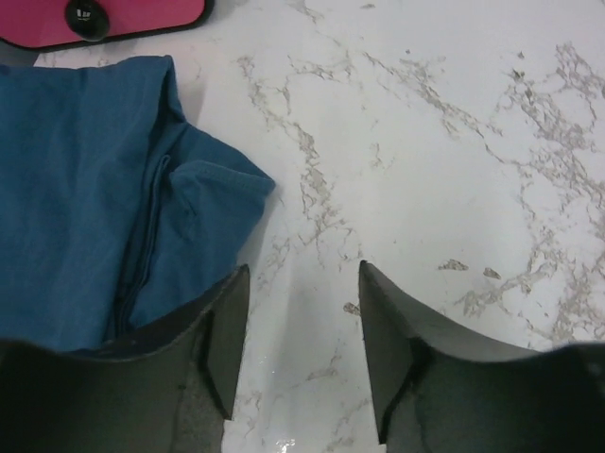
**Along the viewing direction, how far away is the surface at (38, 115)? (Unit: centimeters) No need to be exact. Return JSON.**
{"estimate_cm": 24}

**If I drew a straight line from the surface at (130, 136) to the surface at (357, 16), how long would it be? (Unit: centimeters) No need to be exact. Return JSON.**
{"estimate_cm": 21}

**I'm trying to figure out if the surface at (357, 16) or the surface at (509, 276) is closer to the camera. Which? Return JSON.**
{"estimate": "surface at (509, 276)"}

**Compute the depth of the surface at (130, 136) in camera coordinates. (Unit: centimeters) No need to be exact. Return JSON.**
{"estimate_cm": 22}

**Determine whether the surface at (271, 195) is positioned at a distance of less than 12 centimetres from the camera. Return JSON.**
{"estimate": false}

